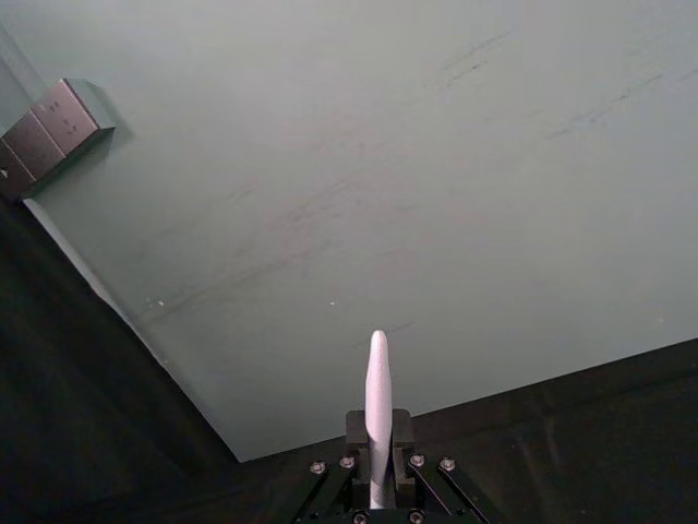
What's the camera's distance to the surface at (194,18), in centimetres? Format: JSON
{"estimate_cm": 61.5}

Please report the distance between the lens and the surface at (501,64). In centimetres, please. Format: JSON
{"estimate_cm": 56.2}

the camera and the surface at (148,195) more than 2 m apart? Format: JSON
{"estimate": false}

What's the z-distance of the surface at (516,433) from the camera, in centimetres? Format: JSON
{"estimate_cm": 35.0}

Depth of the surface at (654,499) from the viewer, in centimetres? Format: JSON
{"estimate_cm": 25.8}

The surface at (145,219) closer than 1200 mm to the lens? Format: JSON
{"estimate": true}

